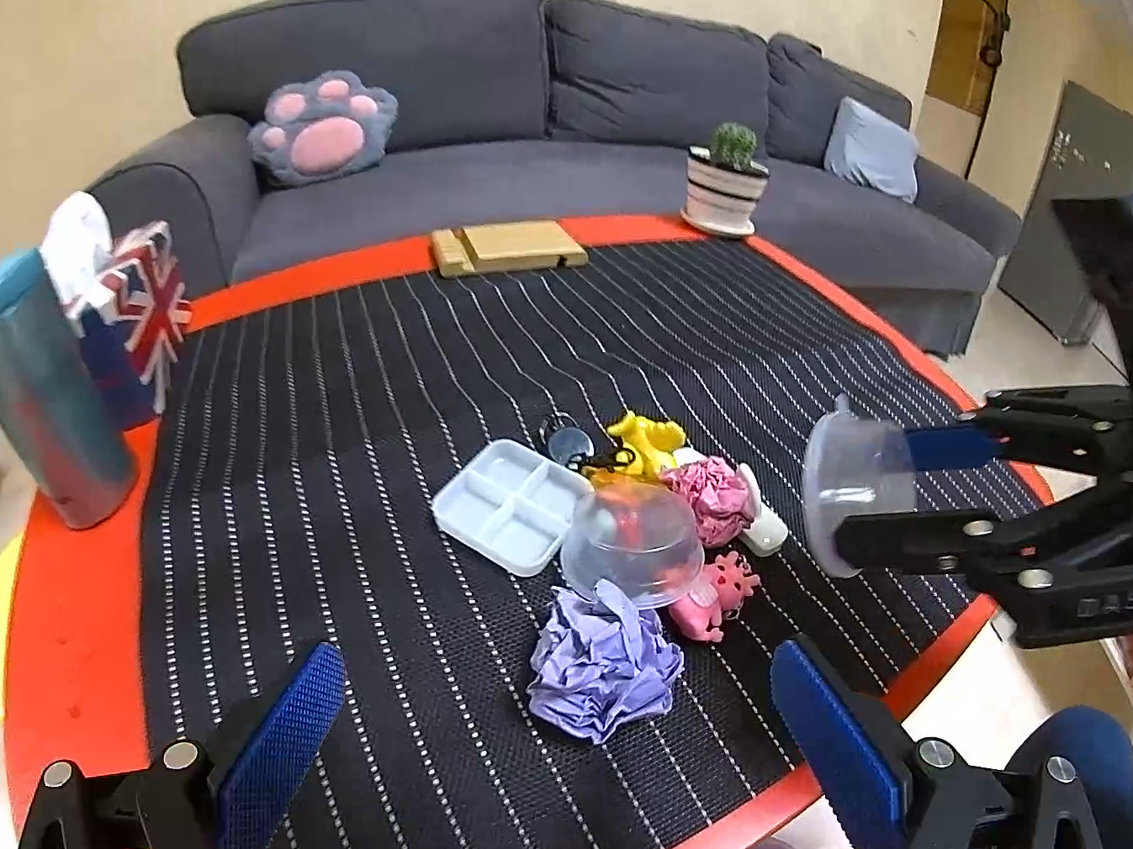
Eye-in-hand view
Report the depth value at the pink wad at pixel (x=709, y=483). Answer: 216mm.
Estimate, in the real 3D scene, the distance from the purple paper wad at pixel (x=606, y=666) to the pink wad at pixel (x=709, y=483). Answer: 93mm.
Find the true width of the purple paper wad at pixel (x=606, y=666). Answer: 48mm.
